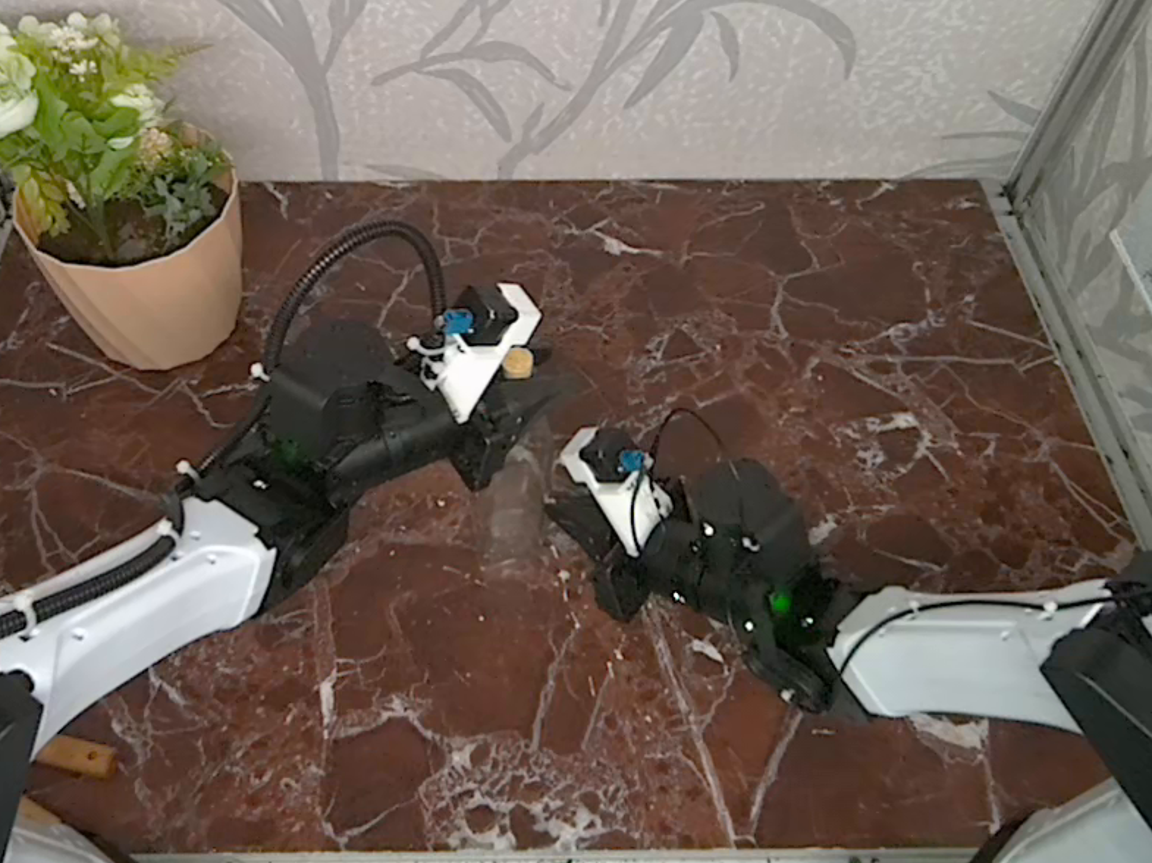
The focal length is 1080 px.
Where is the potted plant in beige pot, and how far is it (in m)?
(131, 222), 1.037 m
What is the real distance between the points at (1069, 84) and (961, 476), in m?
0.45
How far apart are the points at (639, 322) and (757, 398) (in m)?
0.14
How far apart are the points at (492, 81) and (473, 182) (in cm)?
13.0
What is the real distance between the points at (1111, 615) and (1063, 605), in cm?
2.2
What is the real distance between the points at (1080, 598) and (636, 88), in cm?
75.7
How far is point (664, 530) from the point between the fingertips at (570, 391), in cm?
12.2
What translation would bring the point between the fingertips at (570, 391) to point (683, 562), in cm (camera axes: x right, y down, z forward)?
7.8, 11.9, -1.9
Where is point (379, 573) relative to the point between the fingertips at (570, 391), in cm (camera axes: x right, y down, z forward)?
-15.0, 17.5, 16.3
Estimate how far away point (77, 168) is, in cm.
94.3
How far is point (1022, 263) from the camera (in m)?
1.18
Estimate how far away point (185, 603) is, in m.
0.55
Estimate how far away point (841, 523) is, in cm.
97.0
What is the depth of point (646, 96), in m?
1.19
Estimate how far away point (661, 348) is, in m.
1.10
